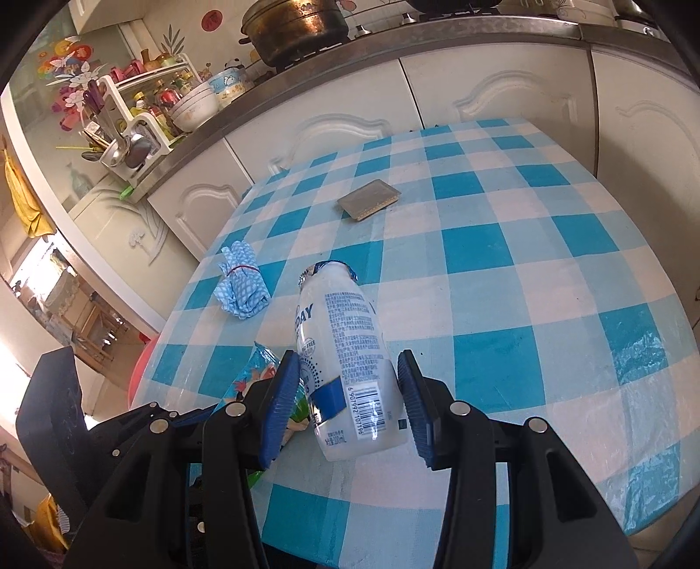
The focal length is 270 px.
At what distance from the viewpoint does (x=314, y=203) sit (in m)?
0.37

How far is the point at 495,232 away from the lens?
214 mm

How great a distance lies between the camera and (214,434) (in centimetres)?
6.2

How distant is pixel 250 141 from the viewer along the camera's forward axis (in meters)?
0.51

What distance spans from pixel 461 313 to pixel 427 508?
0.430 ft

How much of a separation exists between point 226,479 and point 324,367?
0.06 m

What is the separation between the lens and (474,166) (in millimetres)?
295

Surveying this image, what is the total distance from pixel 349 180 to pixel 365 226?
136mm

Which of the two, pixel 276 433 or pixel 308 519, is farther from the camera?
pixel 308 519

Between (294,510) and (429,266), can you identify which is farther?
(429,266)

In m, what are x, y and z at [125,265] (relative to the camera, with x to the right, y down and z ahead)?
(-0.740, -0.080, 0.648)

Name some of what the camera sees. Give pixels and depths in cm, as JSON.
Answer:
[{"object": "white plastic bottle", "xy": [346, 350], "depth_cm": 10.7}]

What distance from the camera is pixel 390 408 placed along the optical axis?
0.10m

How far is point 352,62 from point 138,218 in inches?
32.79

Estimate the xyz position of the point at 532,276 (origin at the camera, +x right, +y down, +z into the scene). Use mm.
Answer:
(138, -10, 172)

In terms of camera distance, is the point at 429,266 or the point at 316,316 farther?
the point at 429,266

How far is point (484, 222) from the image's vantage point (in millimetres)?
227

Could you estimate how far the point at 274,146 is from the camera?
0.52 m
